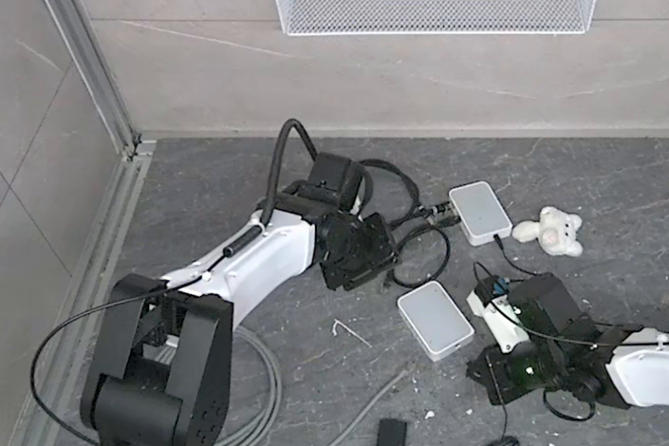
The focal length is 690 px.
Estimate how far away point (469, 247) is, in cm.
107.6
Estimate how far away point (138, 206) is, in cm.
114.0
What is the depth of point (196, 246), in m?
1.089
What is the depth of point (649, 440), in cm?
89.0
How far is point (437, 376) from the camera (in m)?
0.945
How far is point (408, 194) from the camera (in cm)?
115.1
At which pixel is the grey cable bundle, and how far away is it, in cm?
(277, 394), 91.0 cm
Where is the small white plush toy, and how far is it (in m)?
(554, 231), 1.054 m
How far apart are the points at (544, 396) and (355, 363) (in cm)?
27.2
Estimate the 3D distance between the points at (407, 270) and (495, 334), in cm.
25.0
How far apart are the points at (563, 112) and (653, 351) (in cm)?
67.2
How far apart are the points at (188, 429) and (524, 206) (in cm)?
73.3
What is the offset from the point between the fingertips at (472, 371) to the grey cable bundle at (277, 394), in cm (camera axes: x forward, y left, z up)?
-1.8, 25.7, -2.5
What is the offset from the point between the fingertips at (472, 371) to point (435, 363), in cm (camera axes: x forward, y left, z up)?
2.7, 4.9, 0.4
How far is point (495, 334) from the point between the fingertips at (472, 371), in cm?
11.1
